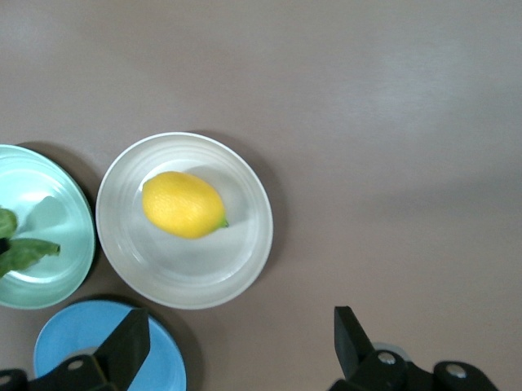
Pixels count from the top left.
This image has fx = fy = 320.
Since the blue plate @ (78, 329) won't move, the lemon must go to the left in the image to meet it.
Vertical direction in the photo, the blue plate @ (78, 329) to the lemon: up.
